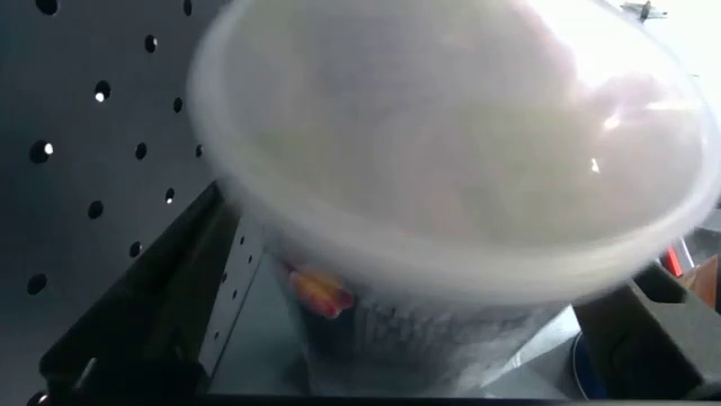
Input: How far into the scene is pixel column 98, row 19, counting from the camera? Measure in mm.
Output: 106 millimeters.
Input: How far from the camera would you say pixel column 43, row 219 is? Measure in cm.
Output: 9.7 centimeters or so.
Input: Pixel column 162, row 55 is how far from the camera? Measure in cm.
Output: Around 13.5 centimeters.
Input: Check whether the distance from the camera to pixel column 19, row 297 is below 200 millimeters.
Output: yes
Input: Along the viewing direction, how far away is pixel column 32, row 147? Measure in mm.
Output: 92 millimeters, roughly.
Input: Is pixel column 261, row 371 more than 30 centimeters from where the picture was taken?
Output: no
